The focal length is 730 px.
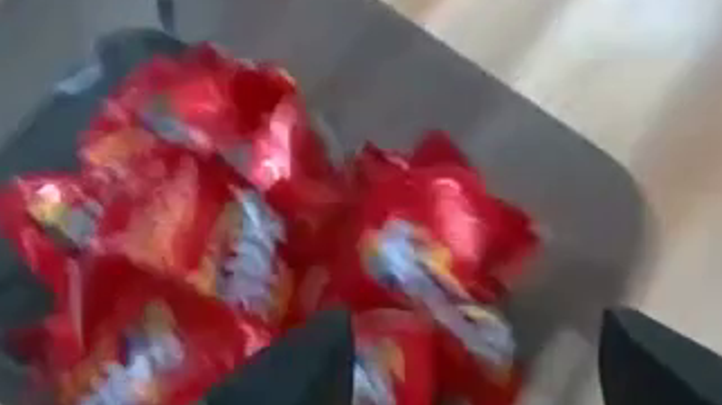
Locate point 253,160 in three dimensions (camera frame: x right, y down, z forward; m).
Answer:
(-0.030, -0.012, 0.211)

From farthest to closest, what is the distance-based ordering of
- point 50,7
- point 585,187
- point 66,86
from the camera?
point 585,187 > point 66,86 > point 50,7

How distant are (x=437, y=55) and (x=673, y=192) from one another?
0.368ft

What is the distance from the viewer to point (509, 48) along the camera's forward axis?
0.299 metres

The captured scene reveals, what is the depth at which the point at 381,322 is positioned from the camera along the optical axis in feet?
0.650

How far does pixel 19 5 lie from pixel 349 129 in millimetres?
113

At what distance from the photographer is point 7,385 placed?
229 millimetres

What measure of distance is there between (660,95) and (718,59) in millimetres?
39

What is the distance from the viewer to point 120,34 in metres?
0.266

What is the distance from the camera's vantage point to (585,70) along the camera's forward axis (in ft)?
0.992

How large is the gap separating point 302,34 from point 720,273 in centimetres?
19.2

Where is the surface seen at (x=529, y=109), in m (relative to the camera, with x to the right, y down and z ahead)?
(0.069, -0.038, 0.292)

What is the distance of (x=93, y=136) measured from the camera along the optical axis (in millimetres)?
240

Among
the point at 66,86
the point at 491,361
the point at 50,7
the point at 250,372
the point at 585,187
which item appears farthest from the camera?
the point at 585,187

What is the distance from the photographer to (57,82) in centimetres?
26.1

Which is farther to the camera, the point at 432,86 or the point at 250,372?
the point at 432,86

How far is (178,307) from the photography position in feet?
0.619

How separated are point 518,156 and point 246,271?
132mm

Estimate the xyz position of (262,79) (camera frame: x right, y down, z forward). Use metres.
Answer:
(-0.029, -0.037, 0.222)

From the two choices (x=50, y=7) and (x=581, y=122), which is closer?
(x=50, y=7)

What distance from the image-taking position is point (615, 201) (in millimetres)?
286

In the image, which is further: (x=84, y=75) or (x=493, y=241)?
(x=84, y=75)
